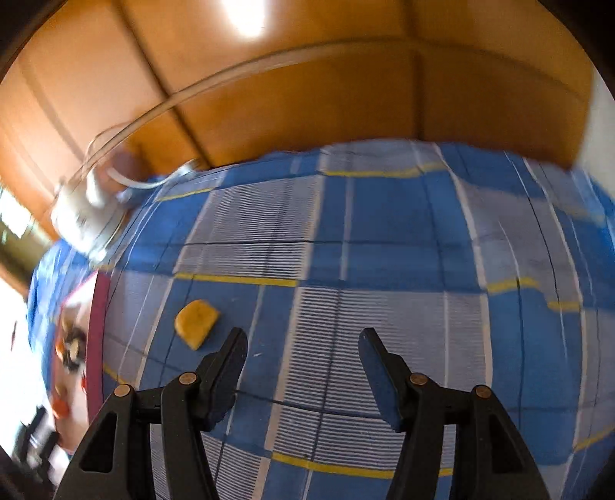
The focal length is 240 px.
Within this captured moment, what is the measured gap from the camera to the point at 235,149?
37.3cm

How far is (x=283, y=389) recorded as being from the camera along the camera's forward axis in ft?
0.57

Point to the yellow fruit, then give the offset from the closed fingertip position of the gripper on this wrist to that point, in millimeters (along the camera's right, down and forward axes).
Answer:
(196, 323), offset (-101, 15, 73)

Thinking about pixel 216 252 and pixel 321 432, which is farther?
pixel 216 252

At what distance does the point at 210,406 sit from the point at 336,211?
0.748 feet

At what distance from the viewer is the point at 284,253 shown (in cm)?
24.2

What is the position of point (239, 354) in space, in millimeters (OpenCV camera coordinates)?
(-28, 38, 97)

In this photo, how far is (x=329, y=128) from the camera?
1.040ft

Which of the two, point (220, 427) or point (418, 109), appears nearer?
point (220, 427)

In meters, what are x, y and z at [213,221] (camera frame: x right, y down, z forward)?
(-0.121, -0.064, 0.302)

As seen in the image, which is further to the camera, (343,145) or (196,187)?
(196,187)

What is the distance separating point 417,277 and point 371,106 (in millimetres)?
253

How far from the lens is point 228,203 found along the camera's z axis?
0.31 metres

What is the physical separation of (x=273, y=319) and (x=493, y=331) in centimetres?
19.7

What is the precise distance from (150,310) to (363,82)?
0.41 m

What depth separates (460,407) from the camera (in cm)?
6.0

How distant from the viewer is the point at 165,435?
0.146 ft

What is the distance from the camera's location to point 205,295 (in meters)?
0.24
